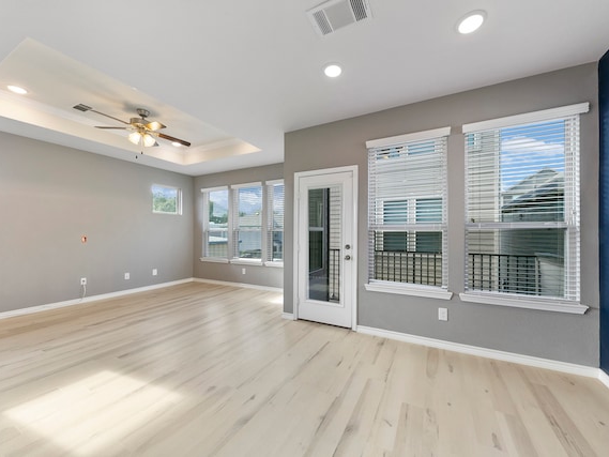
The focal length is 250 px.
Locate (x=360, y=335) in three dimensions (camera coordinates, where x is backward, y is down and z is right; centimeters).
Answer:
(-303, 132, 70)

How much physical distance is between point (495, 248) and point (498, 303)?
1.78 ft

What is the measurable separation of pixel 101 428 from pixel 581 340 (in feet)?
12.4

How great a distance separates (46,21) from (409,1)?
100 inches

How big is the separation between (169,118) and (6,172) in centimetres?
253

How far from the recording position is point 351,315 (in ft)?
10.5

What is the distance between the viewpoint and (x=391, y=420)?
1646mm

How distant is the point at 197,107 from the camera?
3.09 m

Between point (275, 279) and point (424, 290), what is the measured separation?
11.2ft

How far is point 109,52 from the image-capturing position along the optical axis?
7.16ft

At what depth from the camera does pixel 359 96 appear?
2744 millimetres

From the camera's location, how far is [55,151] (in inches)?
175

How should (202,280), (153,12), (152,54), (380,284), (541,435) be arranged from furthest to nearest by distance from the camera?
1. (202,280)
2. (380,284)
3. (152,54)
4. (153,12)
5. (541,435)

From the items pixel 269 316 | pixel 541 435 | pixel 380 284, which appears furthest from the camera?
pixel 269 316

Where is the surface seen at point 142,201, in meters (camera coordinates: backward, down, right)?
(-5.64, -0.58, -3.49)

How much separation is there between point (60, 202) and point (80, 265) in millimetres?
1140

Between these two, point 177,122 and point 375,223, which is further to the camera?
point 177,122

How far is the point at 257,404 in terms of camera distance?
185 centimetres

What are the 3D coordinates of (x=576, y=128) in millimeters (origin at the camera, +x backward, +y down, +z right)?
(-2091, -896, 2456)

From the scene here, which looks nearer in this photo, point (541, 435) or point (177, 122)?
point (541, 435)

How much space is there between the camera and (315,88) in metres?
2.61

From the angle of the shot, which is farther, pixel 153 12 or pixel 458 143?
pixel 458 143

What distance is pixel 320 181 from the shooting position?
3.44 m
